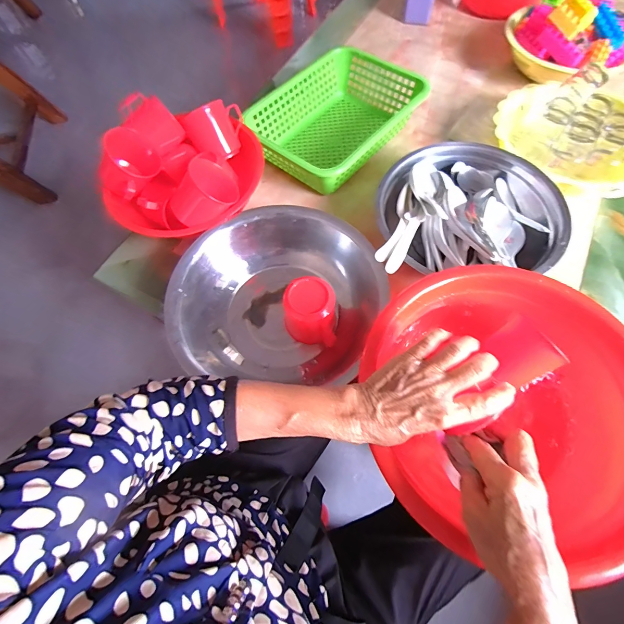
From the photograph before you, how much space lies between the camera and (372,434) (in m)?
0.285

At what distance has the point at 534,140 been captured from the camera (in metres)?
0.580

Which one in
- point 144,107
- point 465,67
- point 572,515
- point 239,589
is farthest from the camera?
point 465,67

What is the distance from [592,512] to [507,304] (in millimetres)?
224

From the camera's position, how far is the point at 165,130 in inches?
20.80

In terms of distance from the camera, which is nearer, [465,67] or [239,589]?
[239,589]

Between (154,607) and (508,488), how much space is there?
0.833 ft

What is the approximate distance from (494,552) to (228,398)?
0.235 m

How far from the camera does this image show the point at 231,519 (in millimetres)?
339

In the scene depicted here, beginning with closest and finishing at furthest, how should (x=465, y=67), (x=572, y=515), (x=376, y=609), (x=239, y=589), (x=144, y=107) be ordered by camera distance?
1. (x=239, y=589)
2. (x=572, y=515)
3. (x=376, y=609)
4. (x=144, y=107)
5. (x=465, y=67)

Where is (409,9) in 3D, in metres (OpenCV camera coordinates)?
(0.231, -0.716, 0.767)

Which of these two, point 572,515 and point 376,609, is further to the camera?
point 376,609

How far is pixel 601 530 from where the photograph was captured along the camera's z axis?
298mm

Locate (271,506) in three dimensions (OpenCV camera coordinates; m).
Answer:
(-0.054, 0.254, 0.424)

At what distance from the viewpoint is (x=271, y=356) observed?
455mm

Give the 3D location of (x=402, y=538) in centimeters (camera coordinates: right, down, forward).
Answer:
(11.9, 29.6, 42.4)

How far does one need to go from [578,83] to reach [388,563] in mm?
776

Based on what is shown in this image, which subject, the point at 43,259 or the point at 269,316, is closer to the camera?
the point at 269,316

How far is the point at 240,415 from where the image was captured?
0.930ft

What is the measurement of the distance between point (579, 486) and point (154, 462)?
16.34 inches

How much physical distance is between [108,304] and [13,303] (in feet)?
1.062

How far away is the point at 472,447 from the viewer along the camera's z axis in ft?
0.954

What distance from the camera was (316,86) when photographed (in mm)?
639
